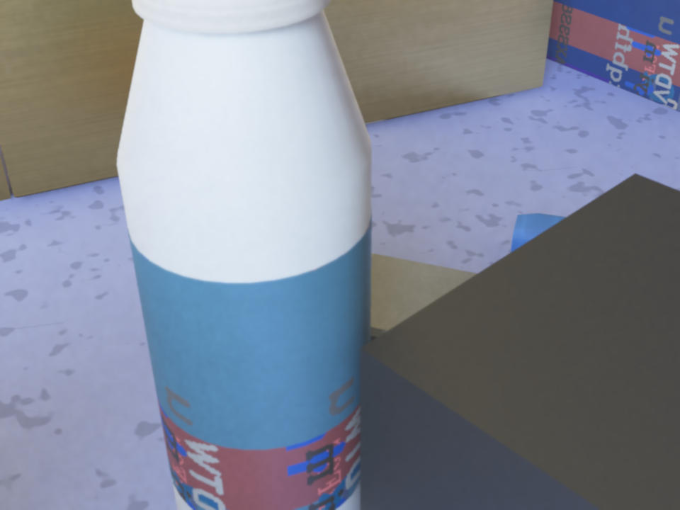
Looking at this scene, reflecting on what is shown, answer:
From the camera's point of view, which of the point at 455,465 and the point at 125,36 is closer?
the point at 455,465

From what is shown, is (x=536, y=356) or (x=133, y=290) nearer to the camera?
(x=536, y=356)

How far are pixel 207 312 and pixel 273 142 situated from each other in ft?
0.103

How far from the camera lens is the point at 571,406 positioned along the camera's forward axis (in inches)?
5.47

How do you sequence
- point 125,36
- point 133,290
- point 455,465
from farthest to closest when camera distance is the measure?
point 125,36 → point 133,290 → point 455,465

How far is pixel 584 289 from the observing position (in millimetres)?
164

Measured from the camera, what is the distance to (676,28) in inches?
13.60

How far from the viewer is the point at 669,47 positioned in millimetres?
351

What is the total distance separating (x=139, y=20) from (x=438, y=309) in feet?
0.580

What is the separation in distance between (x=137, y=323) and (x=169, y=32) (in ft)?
0.452

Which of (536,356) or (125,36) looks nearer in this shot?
(536,356)

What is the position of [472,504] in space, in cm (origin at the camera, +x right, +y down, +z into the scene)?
(2.1, 4.0, 14.5)

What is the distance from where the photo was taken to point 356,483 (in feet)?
0.598

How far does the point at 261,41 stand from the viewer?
0.127 m

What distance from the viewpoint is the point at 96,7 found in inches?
11.11

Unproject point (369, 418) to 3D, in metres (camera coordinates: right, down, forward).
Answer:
(0.005, 0.029, 0.158)

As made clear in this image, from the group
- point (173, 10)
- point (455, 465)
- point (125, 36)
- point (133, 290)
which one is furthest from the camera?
point (125, 36)

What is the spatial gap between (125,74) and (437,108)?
0.411ft

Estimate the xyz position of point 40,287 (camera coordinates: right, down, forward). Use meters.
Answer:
(-0.089, 0.010, 0.267)

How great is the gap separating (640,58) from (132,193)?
11.02 inches

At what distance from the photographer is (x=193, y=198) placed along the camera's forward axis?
0.133 meters

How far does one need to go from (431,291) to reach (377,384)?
64 millimetres

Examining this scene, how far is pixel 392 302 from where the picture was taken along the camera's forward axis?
8.21 inches
